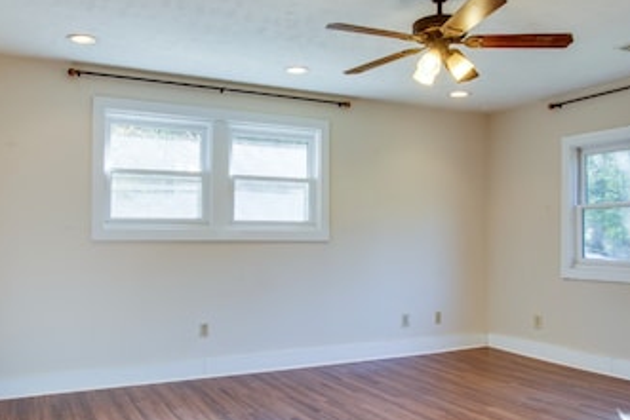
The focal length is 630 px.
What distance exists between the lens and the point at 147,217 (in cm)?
496

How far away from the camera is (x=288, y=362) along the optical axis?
5.42 meters

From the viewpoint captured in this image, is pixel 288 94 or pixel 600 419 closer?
pixel 600 419

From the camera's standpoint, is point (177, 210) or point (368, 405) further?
point (177, 210)

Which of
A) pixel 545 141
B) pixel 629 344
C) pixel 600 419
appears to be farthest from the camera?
pixel 545 141

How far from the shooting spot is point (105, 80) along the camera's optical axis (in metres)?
4.83

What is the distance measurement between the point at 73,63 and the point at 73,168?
2.53 ft

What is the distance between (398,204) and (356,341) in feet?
4.54

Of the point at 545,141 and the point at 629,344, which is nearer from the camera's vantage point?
the point at 629,344

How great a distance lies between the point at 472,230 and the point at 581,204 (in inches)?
47.1

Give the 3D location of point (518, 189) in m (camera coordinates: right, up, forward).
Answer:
(2.01, 0.20, 6.17)

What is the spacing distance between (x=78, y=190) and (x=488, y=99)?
3671mm

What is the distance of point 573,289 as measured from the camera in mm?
5522

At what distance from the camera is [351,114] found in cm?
585

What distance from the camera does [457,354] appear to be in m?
5.99

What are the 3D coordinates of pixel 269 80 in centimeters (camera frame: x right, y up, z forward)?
(-37, 105, 520)

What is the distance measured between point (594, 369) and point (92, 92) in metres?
4.67

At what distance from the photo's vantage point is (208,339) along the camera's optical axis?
5107mm

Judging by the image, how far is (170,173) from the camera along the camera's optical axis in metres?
5.04

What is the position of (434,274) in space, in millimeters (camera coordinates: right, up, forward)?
(1205, -657, 6237)

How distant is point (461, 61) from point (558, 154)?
2.72 metres

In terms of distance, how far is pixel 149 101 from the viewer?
4.98 metres

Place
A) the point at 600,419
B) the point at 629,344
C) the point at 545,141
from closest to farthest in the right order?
the point at 600,419, the point at 629,344, the point at 545,141
